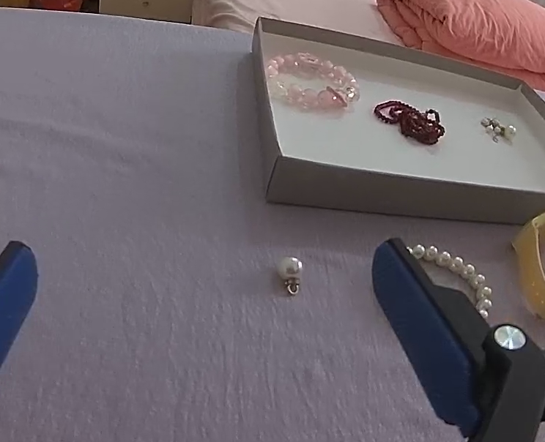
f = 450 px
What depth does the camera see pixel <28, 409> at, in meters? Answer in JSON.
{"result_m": 0.152}

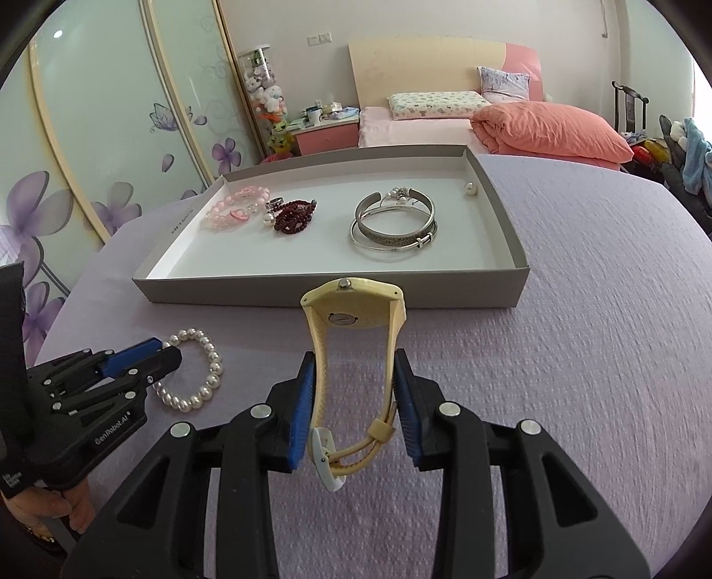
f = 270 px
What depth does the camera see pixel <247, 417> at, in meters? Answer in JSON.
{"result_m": 0.072}

